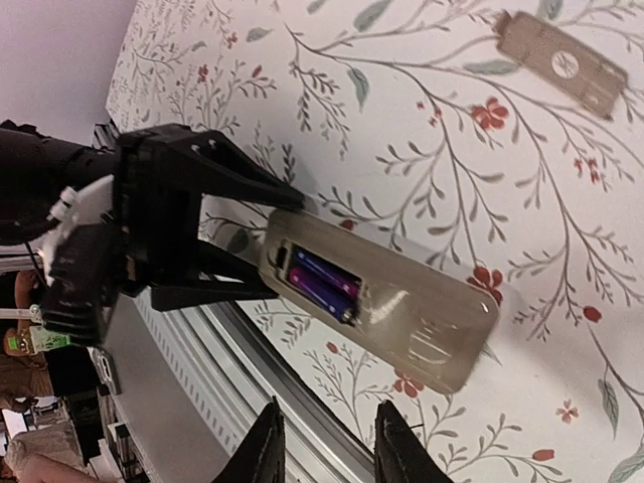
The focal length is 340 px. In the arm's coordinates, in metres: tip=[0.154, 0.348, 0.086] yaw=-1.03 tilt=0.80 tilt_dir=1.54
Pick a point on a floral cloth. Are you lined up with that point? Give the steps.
Floral cloth: pixel (385, 106)
Spot straight below the gripper: (412, 358)
Error right in the image ≈ -0.023 m
Error up in the image ≈ 0.114 m
Image right, in the arm's axes = (cos(yaw), sin(yaw)) = (cos(-1.03), sin(-1.03)) = (0.515, -0.857)
Image up, in the arm's axes = (-sin(yaw), cos(yaw)) = (0.857, 0.515)
Move = error right × image right + error up × image up = -0.023 × (0.515, -0.857) + 0.114 × (0.857, 0.515) = (0.086, 0.078) m
Goal = tip + move = (0.154, 0.348) + (0.086, 0.078) = (0.240, 0.426) m
Length of the move = √(0.086² + 0.078²) = 0.116 m
Lined up (within 0.02 m)? 0.116 ≥ 0.02, so no
